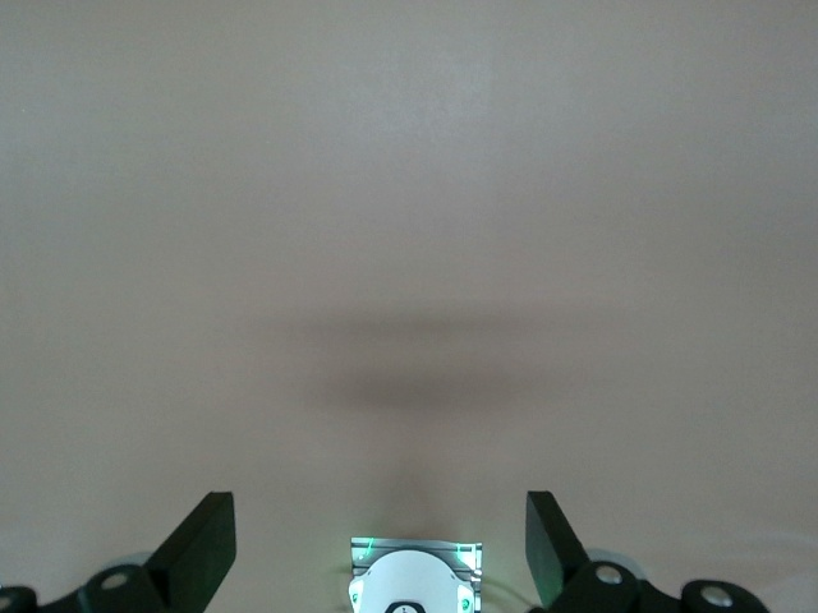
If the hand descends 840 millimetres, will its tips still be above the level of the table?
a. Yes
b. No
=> b
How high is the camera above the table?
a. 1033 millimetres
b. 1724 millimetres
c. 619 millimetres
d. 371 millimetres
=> c
